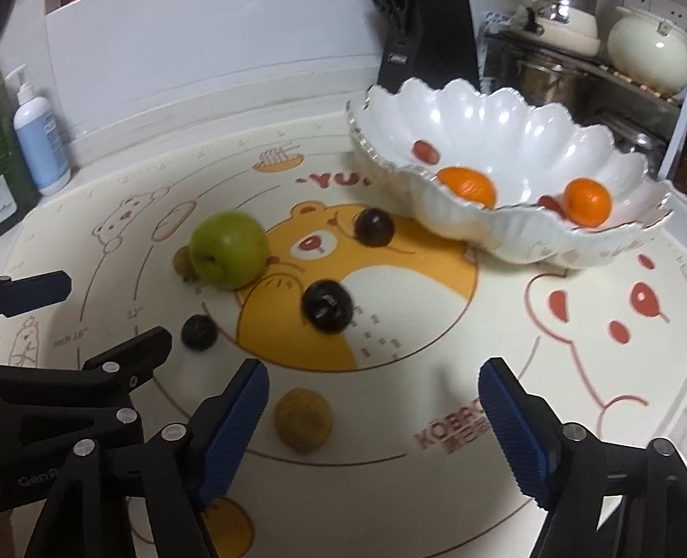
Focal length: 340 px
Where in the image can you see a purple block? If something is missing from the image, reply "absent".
absent

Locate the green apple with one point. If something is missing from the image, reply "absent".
(228, 250)

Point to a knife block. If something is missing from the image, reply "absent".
(432, 27)

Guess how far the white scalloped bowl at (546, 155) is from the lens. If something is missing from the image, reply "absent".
313 millimetres

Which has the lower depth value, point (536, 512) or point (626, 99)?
point (536, 512)

